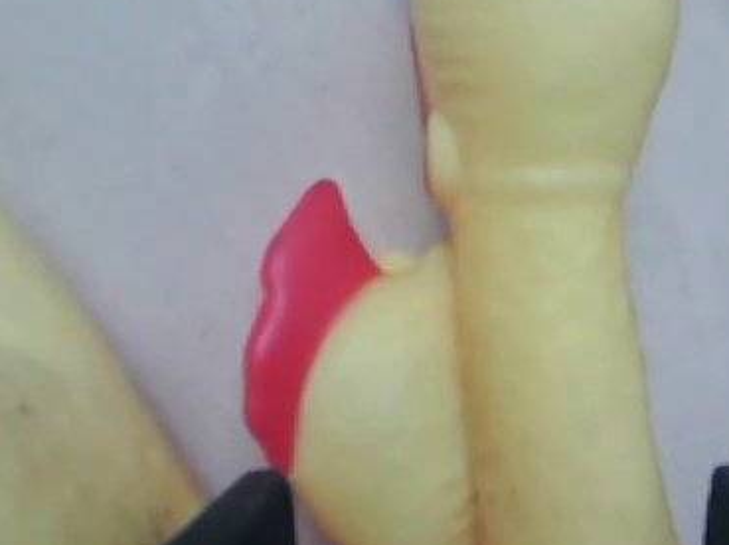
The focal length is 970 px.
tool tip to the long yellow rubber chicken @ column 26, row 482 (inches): 2.1
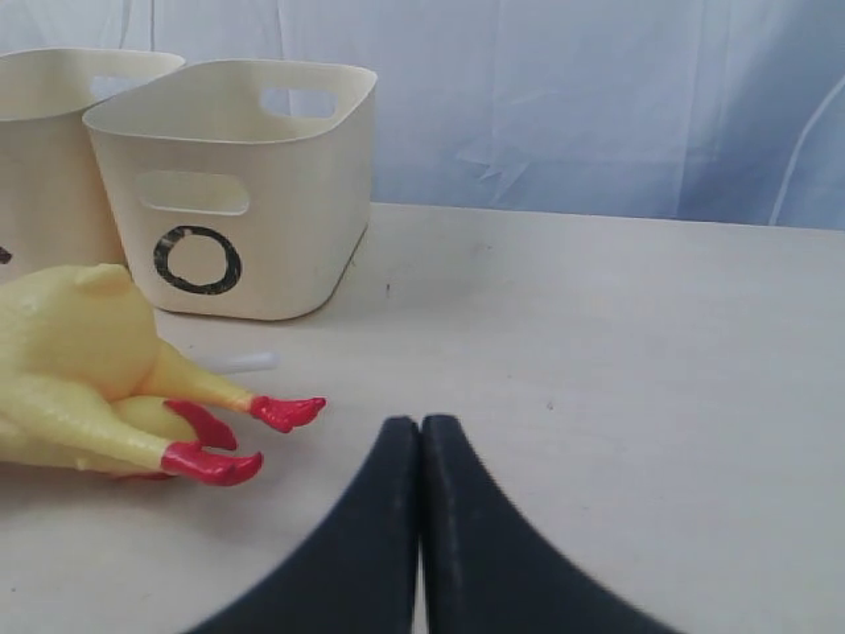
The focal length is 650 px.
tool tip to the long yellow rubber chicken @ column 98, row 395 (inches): 9.8
